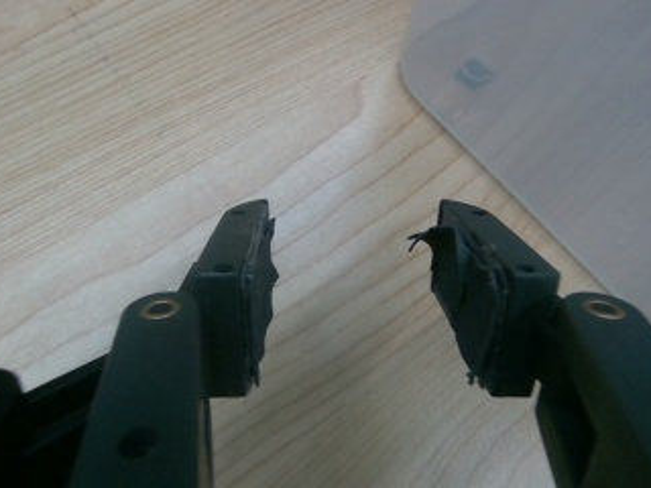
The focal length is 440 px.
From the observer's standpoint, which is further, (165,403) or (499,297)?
(499,297)

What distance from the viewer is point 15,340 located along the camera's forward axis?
0.383ft

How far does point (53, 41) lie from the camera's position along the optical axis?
15.9 centimetres

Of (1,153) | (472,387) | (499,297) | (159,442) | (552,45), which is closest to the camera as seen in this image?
(159,442)

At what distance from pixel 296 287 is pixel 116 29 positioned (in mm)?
122

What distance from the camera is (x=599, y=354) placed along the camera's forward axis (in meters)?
0.063

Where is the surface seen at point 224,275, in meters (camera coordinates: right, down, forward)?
(-0.018, 0.006, 0.077)

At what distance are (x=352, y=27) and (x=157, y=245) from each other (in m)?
0.112

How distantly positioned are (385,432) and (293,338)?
3.4 centimetres

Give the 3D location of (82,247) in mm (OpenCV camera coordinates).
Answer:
(-72, 1, 129)

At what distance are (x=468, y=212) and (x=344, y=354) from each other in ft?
0.166

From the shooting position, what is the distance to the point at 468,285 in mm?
89

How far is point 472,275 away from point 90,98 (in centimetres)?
13.9

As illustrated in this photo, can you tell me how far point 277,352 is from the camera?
12.0 centimetres

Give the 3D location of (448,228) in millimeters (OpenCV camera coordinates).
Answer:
(27, -3, 98)

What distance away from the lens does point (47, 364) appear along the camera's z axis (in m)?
0.115

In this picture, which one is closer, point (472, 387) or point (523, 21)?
point (472, 387)

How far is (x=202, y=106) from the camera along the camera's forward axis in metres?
0.151

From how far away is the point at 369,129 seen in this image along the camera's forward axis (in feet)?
0.497

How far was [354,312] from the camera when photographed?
0.125 metres

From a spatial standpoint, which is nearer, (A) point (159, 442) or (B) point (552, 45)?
(A) point (159, 442)

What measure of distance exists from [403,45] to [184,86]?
83mm

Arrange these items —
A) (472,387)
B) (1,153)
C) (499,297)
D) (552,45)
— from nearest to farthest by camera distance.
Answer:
(499,297) < (472,387) < (1,153) < (552,45)
